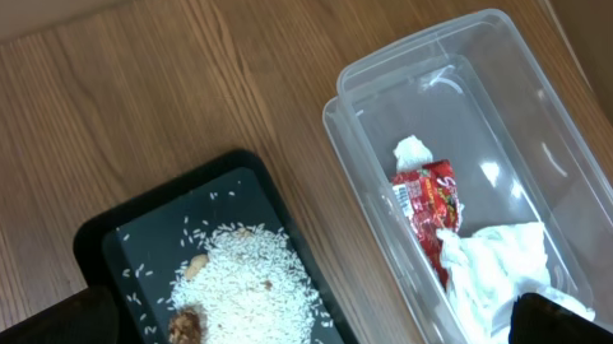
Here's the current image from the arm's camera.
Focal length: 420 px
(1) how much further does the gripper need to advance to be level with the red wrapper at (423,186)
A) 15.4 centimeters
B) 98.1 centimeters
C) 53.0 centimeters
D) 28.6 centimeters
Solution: D
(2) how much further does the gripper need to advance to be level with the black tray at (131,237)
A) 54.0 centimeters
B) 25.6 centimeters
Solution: B
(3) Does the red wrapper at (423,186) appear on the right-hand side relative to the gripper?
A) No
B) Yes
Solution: B
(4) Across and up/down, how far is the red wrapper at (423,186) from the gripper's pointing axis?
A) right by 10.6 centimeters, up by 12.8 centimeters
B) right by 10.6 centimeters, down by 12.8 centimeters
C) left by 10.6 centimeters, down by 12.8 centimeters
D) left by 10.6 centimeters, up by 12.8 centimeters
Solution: B
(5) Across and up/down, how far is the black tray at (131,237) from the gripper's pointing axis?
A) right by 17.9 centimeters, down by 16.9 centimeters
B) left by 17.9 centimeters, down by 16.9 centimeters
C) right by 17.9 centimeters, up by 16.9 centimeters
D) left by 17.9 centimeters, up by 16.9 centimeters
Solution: B
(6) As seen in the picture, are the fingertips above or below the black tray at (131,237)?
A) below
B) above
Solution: A
